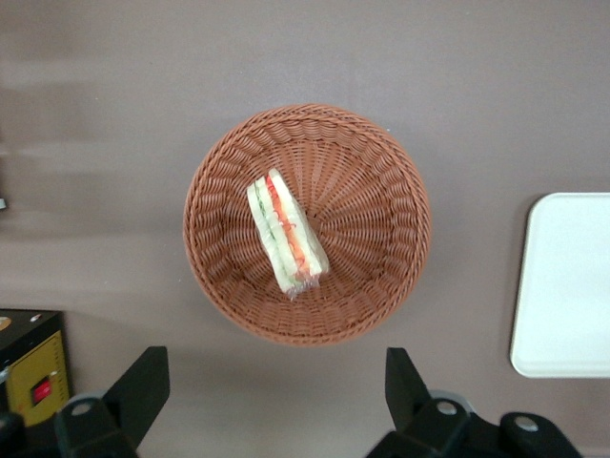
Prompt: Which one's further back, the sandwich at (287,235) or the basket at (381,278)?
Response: basket

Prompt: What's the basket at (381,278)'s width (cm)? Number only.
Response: 29.2

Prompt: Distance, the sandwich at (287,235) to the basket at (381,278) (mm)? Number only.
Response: 156

